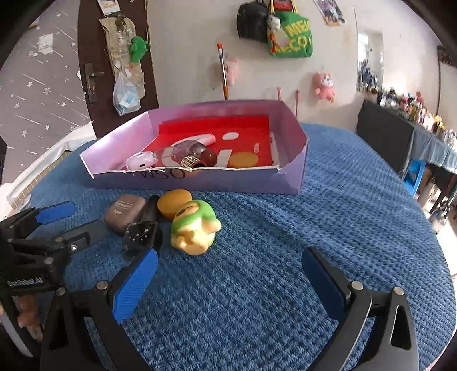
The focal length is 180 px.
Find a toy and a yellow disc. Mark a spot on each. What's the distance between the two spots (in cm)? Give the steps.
Toy: pixel (196, 224), depth ≈ 12.8 cm
Yellow disc: pixel (170, 202), depth ≈ 16.9 cm
Gap in the image plane ≈ 3.7 cm
Depth gap = 16.9 - 12.8 = 4.1 cm
Distance = sqrt(gap in the image plane^2 + depth gap^2) = sqrt(3.7^2 + 4.1^2) = 5.5 cm
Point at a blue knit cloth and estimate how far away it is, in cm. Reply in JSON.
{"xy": [240, 306], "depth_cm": 10.5}
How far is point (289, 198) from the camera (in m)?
0.183
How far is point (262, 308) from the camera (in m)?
0.102
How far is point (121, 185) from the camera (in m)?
0.214
